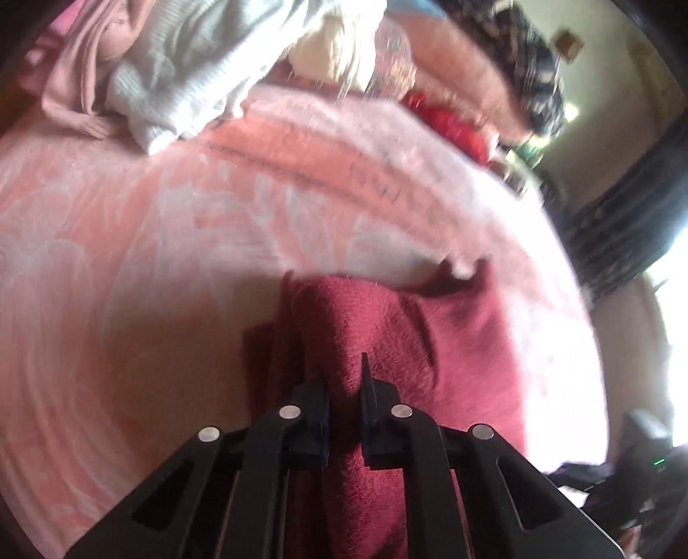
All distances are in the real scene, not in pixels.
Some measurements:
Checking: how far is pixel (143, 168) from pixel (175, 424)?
About 24.1 centimeters
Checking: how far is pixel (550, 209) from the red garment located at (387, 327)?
About 236.7 centimeters
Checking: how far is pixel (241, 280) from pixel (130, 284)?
About 8.9 centimeters
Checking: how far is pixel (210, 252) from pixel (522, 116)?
About 89.7 centimeters
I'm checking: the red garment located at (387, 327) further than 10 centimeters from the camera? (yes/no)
Yes
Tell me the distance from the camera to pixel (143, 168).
About 19.1 centimeters
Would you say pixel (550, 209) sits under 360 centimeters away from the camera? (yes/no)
Yes
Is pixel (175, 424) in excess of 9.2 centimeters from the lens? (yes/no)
Yes
